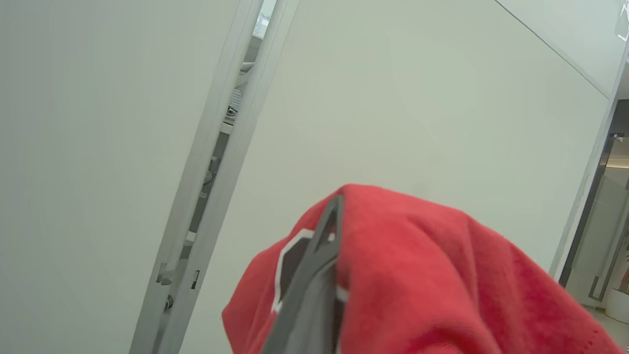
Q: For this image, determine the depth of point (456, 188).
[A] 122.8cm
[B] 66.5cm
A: B
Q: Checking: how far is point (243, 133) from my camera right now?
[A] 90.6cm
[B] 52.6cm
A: B
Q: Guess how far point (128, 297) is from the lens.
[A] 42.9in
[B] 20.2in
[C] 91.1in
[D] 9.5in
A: B
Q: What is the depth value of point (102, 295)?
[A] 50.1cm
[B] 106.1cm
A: A
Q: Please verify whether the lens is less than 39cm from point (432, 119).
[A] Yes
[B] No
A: B
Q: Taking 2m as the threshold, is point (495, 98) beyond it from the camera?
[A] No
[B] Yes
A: A
